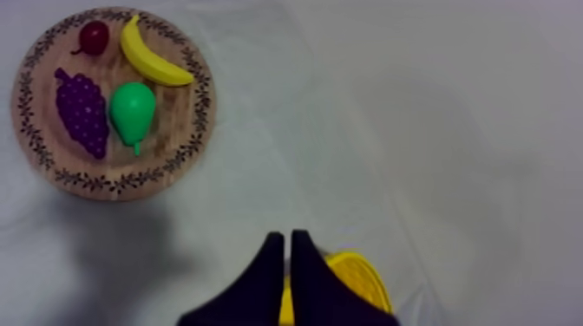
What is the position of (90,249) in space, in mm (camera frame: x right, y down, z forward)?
(-259, 105, 348)

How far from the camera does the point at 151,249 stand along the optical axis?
15.46 inches

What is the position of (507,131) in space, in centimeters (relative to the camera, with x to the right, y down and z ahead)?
(33.8, -5.4, 47.4)

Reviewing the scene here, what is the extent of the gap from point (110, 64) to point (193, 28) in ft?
0.511

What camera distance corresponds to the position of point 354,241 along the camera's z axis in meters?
0.573

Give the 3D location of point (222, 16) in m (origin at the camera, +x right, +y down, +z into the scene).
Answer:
(-0.138, -0.260, 0.543)

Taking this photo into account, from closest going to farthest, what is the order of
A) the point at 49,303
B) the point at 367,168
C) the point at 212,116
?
1. the point at 49,303
2. the point at 212,116
3. the point at 367,168

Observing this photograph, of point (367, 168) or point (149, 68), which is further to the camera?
point (367, 168)

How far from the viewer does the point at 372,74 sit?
599 millimetres

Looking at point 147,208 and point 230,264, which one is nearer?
point 147,208

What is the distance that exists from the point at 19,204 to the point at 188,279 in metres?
0.246

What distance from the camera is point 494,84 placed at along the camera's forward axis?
0.463 meters

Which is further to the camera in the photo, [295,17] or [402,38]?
[295,17]

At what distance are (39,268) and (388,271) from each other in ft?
1.867

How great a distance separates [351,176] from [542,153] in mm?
342

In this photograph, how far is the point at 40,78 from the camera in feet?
1.148

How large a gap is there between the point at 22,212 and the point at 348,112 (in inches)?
22.47

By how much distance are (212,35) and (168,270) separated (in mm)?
374

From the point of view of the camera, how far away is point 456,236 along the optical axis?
1.958 ft

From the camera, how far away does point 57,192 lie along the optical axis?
1.117ft

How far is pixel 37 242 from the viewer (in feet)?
1.019

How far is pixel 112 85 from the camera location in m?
0.413

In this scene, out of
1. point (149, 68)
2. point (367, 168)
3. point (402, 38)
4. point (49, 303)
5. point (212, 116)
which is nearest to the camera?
point (49, 303)
